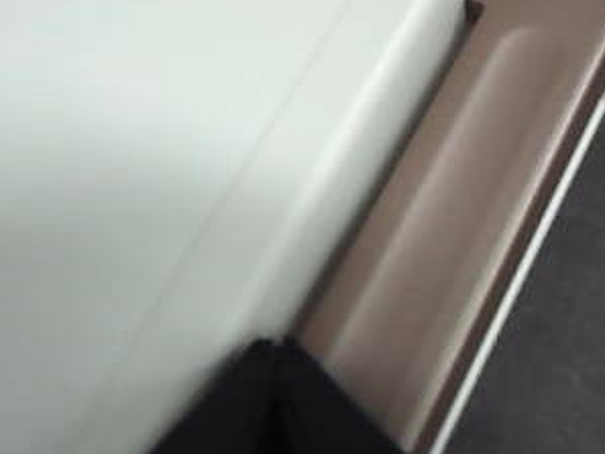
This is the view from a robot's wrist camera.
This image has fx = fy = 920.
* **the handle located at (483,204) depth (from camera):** 5.9 inches
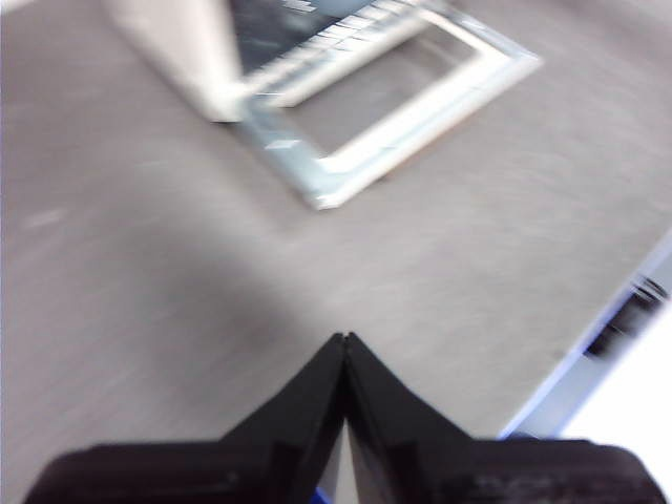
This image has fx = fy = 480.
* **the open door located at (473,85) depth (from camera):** 19.4 inches
